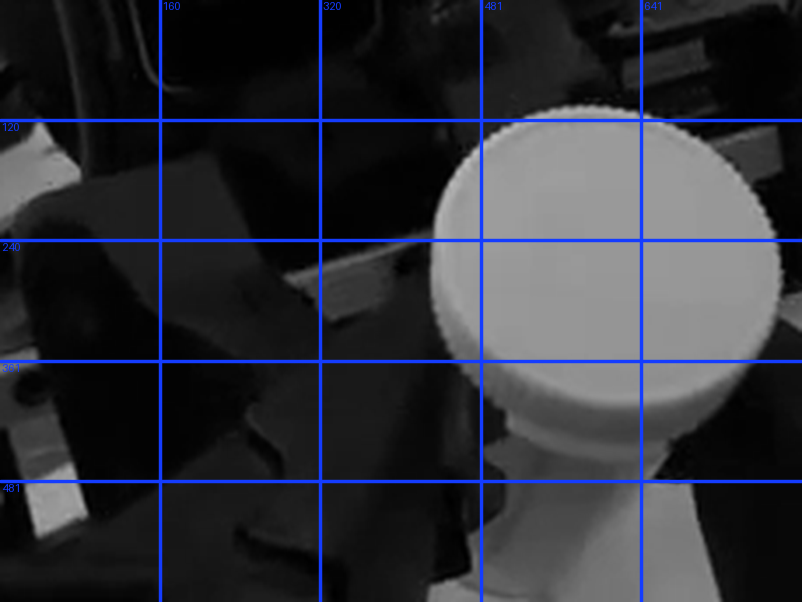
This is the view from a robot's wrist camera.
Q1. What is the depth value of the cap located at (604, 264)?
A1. 86 mm

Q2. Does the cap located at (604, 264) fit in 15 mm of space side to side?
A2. no

